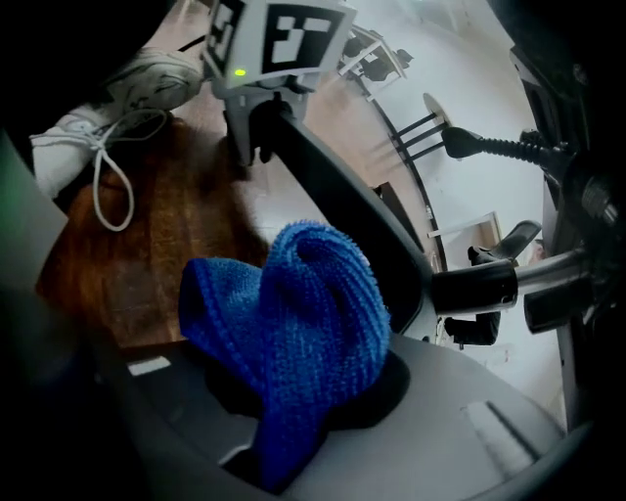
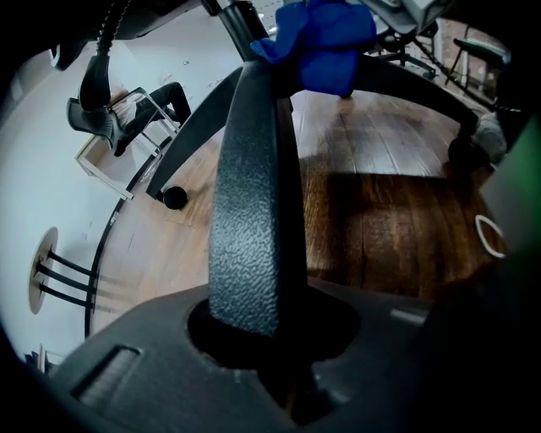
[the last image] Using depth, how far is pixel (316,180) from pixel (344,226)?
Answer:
My estimate is 77 millimetres.
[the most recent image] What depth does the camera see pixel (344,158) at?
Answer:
174 millimetres or so.
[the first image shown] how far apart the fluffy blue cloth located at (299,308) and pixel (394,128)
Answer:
About 2792 millimetres.
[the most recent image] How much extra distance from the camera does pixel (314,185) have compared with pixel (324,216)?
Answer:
Around 25 millimetres deeper.
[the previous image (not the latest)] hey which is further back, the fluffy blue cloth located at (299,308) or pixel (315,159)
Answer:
Pixel (315,159) is farther.
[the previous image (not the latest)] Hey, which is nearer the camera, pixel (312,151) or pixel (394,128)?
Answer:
Closer: pixel (312,151)
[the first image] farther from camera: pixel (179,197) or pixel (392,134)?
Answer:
Farther: pixel (392,134)
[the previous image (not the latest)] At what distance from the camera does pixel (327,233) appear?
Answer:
I'd say 68 millimetres.
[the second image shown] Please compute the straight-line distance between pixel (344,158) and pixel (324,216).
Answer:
107 millimetres
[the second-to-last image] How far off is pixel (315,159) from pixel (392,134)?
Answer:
About 2569 millimetres apart.
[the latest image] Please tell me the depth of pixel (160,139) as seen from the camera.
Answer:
Looks like 1731 millimetres.
